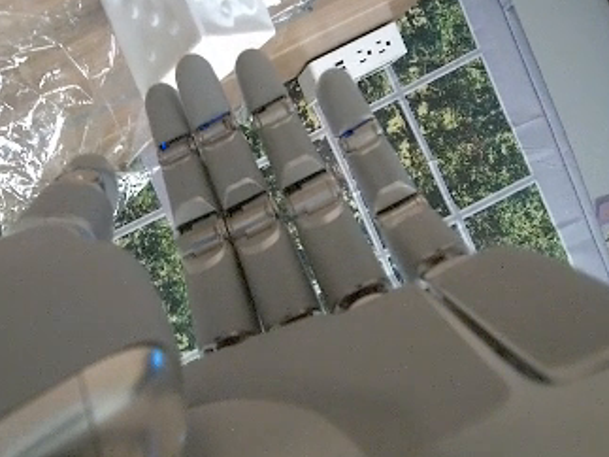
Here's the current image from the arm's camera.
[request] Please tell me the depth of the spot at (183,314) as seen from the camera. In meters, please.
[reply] 0.608 meters
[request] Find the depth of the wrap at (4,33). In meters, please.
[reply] 0.177 meters
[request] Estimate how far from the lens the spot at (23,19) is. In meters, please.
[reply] 0.175 meters
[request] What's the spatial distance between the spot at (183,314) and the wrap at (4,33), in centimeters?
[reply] 47.8 centimeters
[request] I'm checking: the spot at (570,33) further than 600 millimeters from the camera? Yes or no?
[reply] Yes
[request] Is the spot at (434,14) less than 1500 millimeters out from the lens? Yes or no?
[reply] Yes
